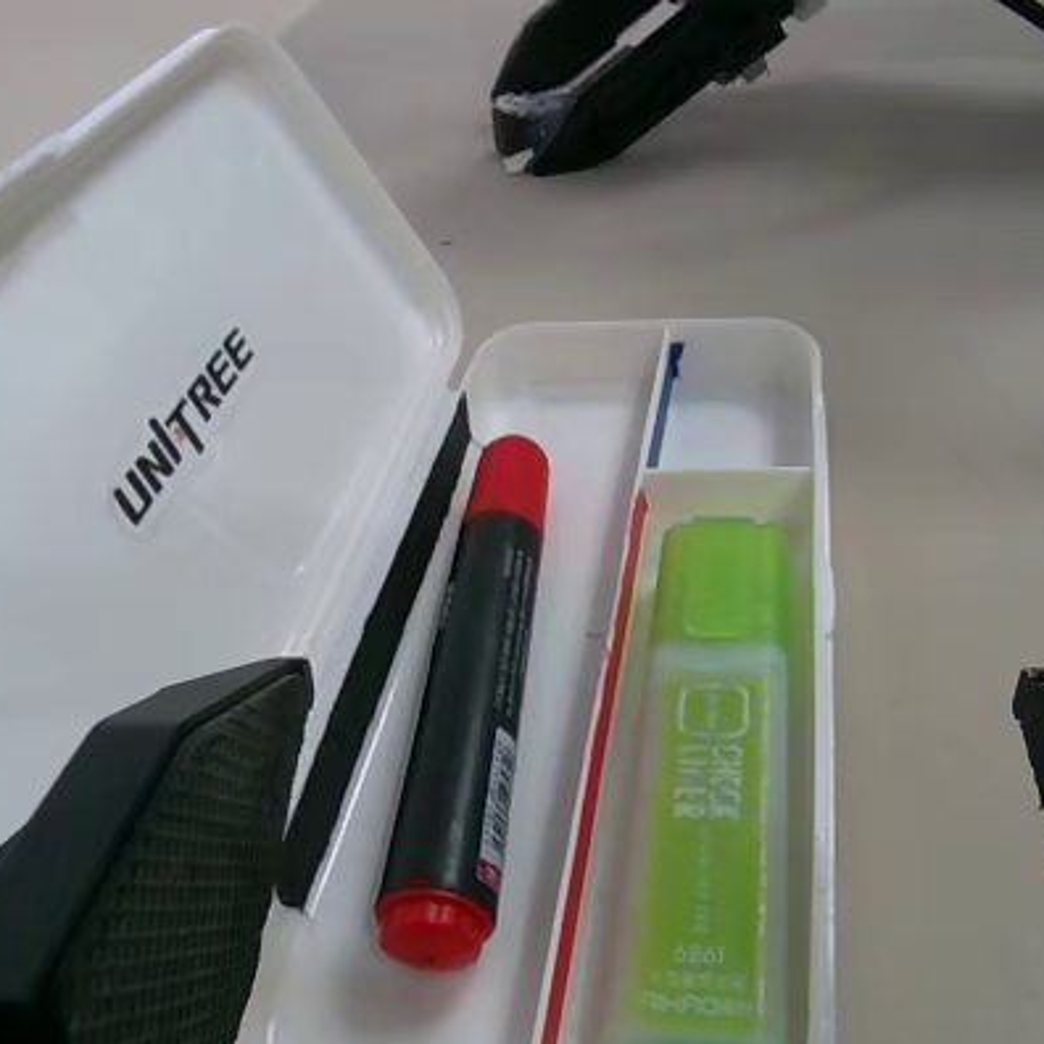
The estimated distance from the green highlighter to the red marker is 45 millimeters.
The camera sees the green highlighter at a depth of 175 millimeters.
A grasp on the red marker requires a jaw opening of about 17 millimeters.
